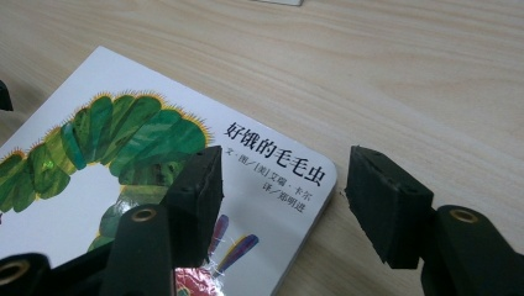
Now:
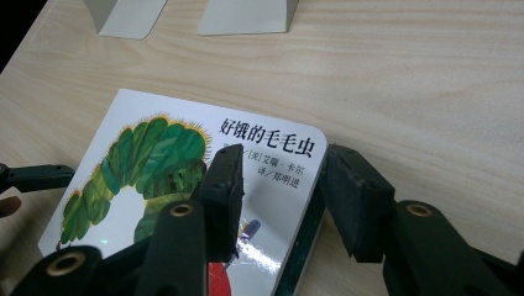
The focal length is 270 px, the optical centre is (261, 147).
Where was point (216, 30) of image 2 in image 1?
out of view
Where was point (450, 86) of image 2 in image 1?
[450, 77]
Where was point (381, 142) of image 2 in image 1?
[380, 117]
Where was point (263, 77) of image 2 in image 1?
[269, 42]
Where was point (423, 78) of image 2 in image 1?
[426, 66]
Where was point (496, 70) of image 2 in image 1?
[491, 70]
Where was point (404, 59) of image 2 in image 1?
[410, 48]
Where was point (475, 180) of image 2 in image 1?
[464, 161]
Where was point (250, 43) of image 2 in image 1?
[259, 10]
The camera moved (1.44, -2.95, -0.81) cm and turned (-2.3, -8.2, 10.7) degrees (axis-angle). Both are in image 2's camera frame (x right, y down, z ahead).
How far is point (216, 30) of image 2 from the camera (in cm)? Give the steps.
Same point in image 1: out of view, so can't triangulate
Depth ≈ 20.8 cm
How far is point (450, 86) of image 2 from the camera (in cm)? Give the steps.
Same point in image 1: (450, 77)
Lens distortion: small
With the camera's turn undone = (450, 77) rotated by (2.3, 8.2, -10.7) degrees = (497, 14)
Parallax in y = 14 - 86 = -72 px
Pixels from centre = 14 - 147 = -133 px
Depth = (focal length · move down - pixels from centre · move ahead) / parallax = (270 · (-2.95) - (-133) · (-0.81)) / (-72) = (-796.5 - 107.73) / (-72) = -904.23 / (-72) = 12.6 cm
